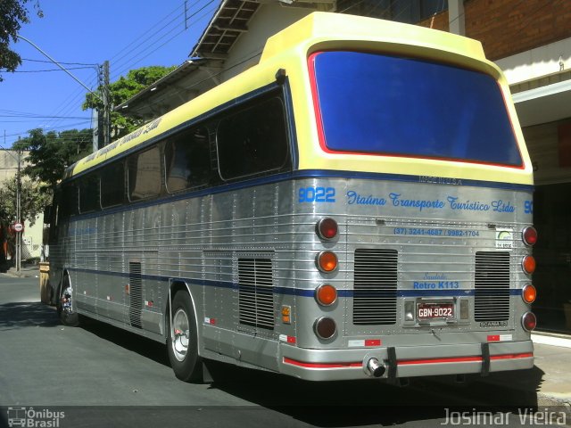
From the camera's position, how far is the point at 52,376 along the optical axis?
7.65 meters

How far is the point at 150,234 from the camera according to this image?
334 inches

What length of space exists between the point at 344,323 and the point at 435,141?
6.55 feet

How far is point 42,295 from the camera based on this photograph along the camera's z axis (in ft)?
52.5

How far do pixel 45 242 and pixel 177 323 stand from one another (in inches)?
366

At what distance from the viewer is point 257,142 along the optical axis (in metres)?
5.91

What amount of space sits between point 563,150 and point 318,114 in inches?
263

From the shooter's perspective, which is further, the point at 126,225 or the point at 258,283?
the point at 126,225

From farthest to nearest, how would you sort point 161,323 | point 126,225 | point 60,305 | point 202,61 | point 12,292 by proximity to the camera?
point 12,292 > point 202,61 > point 60,305 > point 126,225 > point 161,323

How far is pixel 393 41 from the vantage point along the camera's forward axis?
18.8 feet

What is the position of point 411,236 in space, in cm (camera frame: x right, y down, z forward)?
(116, 21, 552)

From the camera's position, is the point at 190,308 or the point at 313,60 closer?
the point at 313,60

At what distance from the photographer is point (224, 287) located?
6.40m

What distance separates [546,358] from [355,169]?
5013 mm

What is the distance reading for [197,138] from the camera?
7168 millimetres

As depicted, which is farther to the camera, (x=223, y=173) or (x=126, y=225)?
(x=126, y=225)

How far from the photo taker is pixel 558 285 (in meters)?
11.0

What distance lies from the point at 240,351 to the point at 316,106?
2558mm

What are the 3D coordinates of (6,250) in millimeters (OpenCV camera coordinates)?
(-24255, 3143, 52031)

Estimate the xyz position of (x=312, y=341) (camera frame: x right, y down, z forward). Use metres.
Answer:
(0.23, 1.07, 5.03)

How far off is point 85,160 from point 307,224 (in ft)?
26.9

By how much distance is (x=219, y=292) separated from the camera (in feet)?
21.4

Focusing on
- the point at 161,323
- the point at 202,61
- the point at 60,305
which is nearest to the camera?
the point at 161,323
